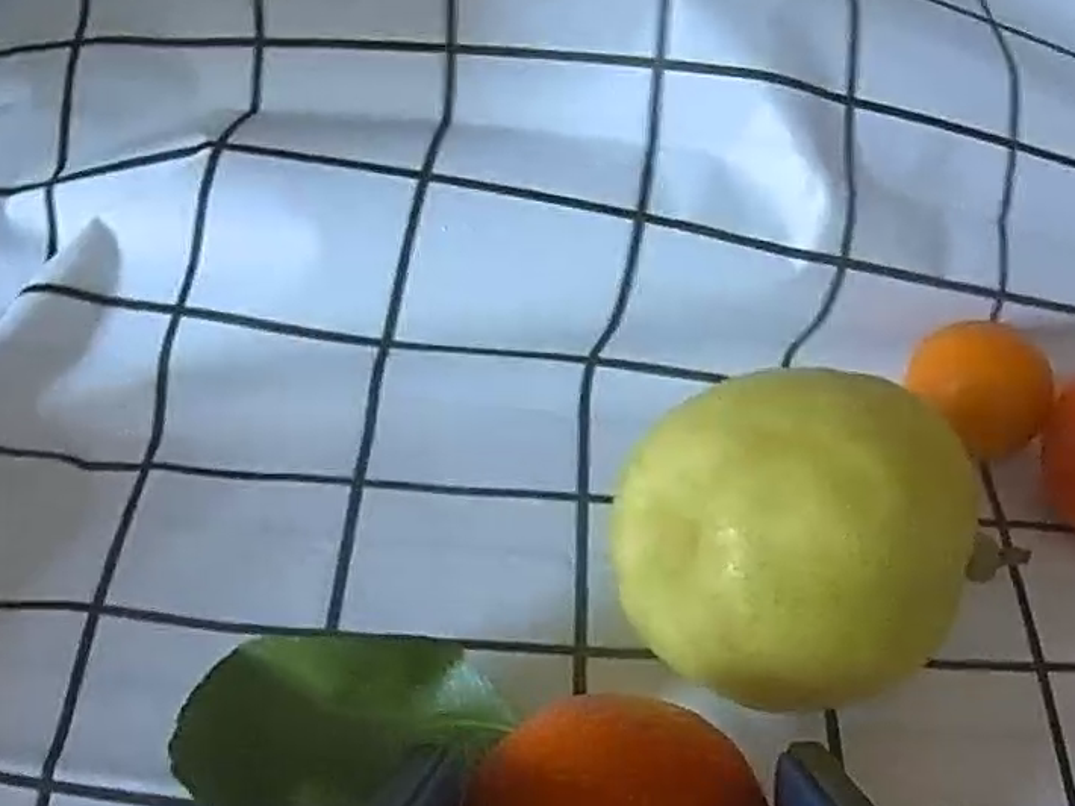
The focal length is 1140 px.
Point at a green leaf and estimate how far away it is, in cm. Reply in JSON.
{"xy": [303, 752], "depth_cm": 16.7}
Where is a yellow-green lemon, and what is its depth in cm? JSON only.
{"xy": [792, 518], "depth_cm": 17.1}
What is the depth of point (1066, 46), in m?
0.280
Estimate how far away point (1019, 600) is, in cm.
23.0
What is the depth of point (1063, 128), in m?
0.263
